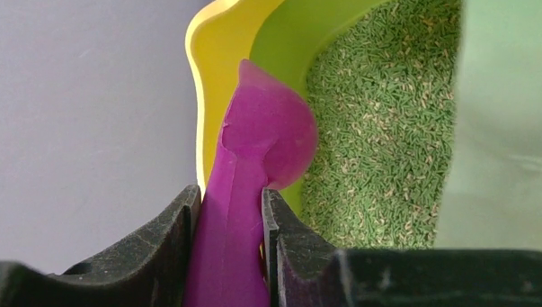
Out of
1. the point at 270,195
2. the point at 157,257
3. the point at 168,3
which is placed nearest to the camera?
the point at 157,257

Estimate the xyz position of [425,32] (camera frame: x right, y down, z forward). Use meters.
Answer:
(0.115, -0.090, 0.296)

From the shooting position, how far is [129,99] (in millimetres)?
546

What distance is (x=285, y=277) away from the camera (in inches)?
3.15

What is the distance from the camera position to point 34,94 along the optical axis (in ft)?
1.544

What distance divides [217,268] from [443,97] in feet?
0.768

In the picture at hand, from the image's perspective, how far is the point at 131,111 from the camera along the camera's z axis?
1.803ft

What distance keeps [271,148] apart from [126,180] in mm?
439

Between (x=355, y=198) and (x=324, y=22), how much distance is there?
0.159 metres

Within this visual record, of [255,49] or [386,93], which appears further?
[255,49]

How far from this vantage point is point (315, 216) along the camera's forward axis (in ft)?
1.228

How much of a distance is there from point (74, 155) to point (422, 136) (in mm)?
433

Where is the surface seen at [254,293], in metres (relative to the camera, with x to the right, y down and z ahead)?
(-0.005, 0.038, 0.106)

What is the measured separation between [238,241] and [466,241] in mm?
199

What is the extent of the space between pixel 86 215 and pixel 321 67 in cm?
37.8

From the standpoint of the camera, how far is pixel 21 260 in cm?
48.1

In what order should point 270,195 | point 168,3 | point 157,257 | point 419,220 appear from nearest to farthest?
point 157,257 → point 270,195 → point 419,220 → point 168,3

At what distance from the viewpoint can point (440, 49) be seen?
0.287 metres

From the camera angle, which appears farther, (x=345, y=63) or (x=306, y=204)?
(x=306, y=204)

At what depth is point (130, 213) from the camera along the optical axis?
0.566 m

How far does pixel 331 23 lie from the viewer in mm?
357

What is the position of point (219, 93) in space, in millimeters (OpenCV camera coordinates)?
(-43, -50, 325)

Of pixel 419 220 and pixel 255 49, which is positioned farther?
pixel 255 49
